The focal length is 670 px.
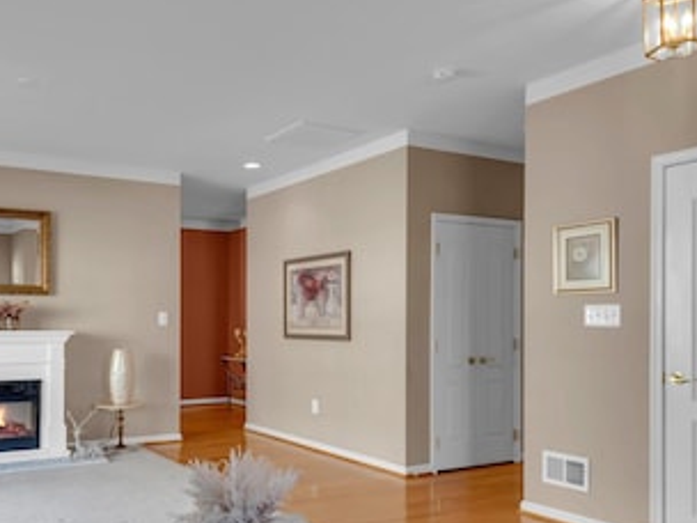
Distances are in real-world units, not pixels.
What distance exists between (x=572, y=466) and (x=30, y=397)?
394 centimetres

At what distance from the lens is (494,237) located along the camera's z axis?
5.77m

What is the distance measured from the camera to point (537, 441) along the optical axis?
419cm

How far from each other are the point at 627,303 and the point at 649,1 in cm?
149

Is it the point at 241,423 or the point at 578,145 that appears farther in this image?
the point at 241,423

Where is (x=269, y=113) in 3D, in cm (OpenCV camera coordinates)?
(-57, -101, 473)

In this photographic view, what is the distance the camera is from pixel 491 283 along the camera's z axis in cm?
573

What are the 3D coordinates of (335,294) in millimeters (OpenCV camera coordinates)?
(-138, 298, 5873)

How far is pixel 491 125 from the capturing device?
521 centimetres

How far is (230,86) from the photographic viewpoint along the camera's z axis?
4.15 m

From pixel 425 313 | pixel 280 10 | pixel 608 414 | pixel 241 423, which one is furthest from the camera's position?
pixel 241 423

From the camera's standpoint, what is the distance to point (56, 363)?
5119 mm

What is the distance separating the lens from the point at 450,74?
4.16 meters

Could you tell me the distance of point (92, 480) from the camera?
14.6 ft

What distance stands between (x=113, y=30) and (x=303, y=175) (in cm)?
315

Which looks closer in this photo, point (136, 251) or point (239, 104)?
point (239, 104)

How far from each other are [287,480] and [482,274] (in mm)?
4375

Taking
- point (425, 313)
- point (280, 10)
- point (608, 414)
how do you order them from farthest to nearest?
1. point (425, 313)
2. point (608, 414)
3. point (280, 10)

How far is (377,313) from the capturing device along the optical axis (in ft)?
17.9

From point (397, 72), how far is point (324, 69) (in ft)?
1.38

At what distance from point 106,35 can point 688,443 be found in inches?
138

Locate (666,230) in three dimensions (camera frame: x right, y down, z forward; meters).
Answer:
(1.53, -0.13, 3.73)

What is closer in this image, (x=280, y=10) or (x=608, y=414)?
(x=280, y=10)
